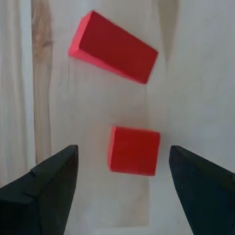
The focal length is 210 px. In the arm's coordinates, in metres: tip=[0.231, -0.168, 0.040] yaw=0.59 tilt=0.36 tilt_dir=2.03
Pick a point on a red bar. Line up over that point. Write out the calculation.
Red bar: pixel (114, 48)
Going straight down, the gripper lands at: (121, 149)
Error right in the picture ≈ -0.003 m
Error up in the picture ≈ 0.072 m
Picture right, in the arm's axes = (cos(yaw), sin(yaw)) = (cos(0.59), sin(0.59)) = (0.831, 0.556)
Picture up, in the arm's axes = (-sin(yaw), cos(yaw)) = (-0.556, 0.831)
Move = error right * picture right + error up * picture up = -0.003 * (0.831, 0.556) + 0.072 * (-0.556, 0.831) = (-0.043, 0.058) m
New position = tip + move = (0.231, -0.168) + (-0.043, 0.058) = (0.188, -0.110) m
Length of the move = sqrt((-0.043)^2 + 0.058^2) = 0.072 m
Lined up before the move (within 0.02 m)? 0.072 >= 0.02, so no
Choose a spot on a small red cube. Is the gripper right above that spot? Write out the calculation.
Small red cube: pixel (134, 151)
Going straight down, the gripper lands at: (121, 149)
Error right in the picture ≈ 0.009 m
Error up in the picture ≈ -0.003 m
Picture right, in the arm's axes = (cos(yaw), sin(yaw)) = (cos(0.59), sin(0.59)) = (0.831, 0.556)
Picture up, in the arm's axes = (-sin(yaw), cos(yaw)) = (-0.556, 0.831)
Move = error right * picture right + error up * picture up = 0.009 * (0.831, 0.556) + (-0.003) * (-0.556, 0.831) = (0.009, 0.003) m
New position = tip + move = (0.231, -0.168) + (0.009, 0.003) = (0.240, -0.165) m
Length of the move = sqrt(0.009^2 + 0.003^2) = 0.009 m
Lined up (within 0.02 m)? 0.009 < 0.02, so yes
